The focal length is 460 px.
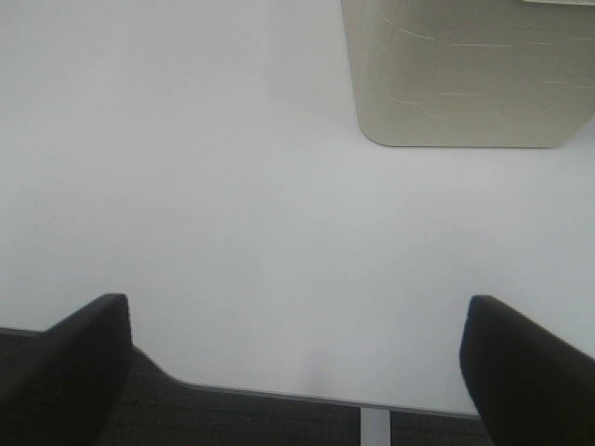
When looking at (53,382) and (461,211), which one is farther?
(461,211)

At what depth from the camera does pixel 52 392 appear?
8.4 centimetres

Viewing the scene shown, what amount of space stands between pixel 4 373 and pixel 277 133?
37.8cm

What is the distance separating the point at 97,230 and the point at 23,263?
56mm

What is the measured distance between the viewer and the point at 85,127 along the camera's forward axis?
43.1 cm

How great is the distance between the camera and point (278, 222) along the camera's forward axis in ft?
1.27

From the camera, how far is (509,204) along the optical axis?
0.41 m

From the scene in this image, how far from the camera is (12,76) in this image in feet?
1.52

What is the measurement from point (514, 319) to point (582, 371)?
21mm

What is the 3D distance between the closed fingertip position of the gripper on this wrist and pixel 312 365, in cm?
22.0

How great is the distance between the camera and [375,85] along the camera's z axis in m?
0.37

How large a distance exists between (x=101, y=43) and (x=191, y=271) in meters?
0.29

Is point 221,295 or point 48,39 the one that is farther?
point 48,39

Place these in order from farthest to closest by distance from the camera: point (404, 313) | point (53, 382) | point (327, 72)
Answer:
point (327, 72) → point (404, 313) → point (53, 382)

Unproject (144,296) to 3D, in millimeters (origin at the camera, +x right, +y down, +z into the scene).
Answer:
(-114, 67, 349)

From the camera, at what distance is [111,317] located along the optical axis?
10.7 centimetres

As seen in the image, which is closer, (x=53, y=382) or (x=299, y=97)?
(x=53, y=382)

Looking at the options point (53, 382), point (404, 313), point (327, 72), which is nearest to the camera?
point (53, 382)

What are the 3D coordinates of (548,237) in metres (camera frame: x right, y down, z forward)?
(0.208, 0.025, 0.389)

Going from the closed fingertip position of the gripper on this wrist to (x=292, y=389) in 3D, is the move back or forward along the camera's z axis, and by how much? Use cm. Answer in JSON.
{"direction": "forward", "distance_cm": 19.7}

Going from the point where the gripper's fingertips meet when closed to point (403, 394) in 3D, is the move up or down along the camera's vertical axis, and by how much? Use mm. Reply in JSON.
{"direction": "down", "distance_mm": 96}

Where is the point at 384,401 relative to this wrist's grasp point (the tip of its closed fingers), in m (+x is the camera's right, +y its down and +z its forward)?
(0.058, 0.100, 0.194)

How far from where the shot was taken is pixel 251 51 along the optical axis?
1.649 feet

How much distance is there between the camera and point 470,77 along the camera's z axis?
34.0 cm

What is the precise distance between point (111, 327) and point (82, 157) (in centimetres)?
35.3

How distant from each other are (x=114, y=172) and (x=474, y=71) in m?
0.30

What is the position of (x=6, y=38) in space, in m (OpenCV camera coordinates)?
(-0.306, -0.177, 0.494)
